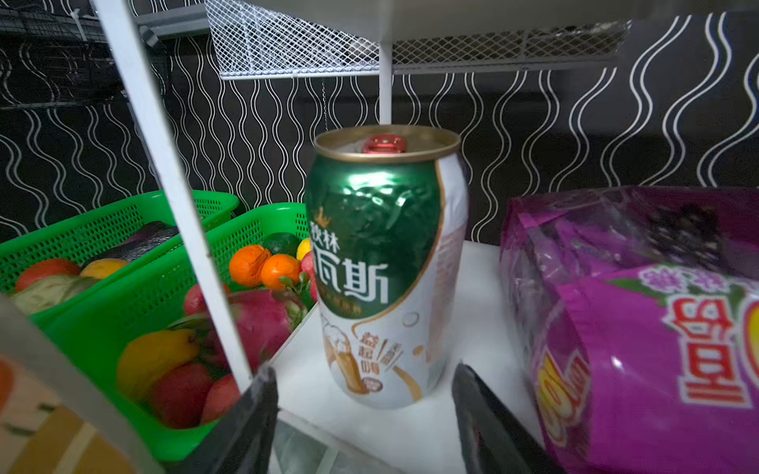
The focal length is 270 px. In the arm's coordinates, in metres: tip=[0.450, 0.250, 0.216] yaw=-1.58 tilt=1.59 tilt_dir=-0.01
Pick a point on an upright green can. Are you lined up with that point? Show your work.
Upright green can: at (381, 262)
Where the gripper would land, going straight down: (363, 457)
Error right in the image ≈ 0.007 m
Error up in the image ≈ 0.012 m
Image right, in the arm's axes = (cos(yaw), sin(yaw)) = (cos(-1.58), sin(-1.58)) = (-0.009, -1.000)
Image up, in the arm's axes = (-sin(yaw), cos(yaw)) = (1.000, -0.009)
Move = error right · image right + error up · image up = 0.007 · (-0.009, -1.000) + 0.012 · (1.000, -0.009) = (0.012, -0.007) m
Target = tip + move = (0.450, 0.250) + (0.012, -0.007) = (0.462, 0.243) m
Length of the move = √(0.012² + (-0.007)²) = 0.014 m
Lined up (within 0.02 m)? 0.014 < 0.02, so yes
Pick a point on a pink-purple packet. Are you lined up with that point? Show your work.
Pink-purple packet: at (636, 327)
Where the gripper would land, going straight down: (363, 457)
Error right in the image ≈ 0.086 m
Error up in the image ≈ -0.002 m
Image right, in the arm's axes = (cos(yaw), sin(yaw)) = (cos(-1.58), sin(-1.58)) = (-0.009, -1.000)
Image up, in the arm's axes = (-sin(yaw), cos(yaw)) = (1.000, -0.009)
Move = error right · image right + error up · image up = 0.086 · (-0.009, -1.000) + (-0.002) · (1.000, -0.009) = (-0.003, -0.086) m
Target = tip + move = (0.450, 0.250) + (-0.003, -0.086) = (0.447, 0.164) m
Length of the move = √((-0.003)² + (-0.086)²) = 0.086 m
Lined up (within 0.02 m)? 0.086 ≥ 0.02, so no
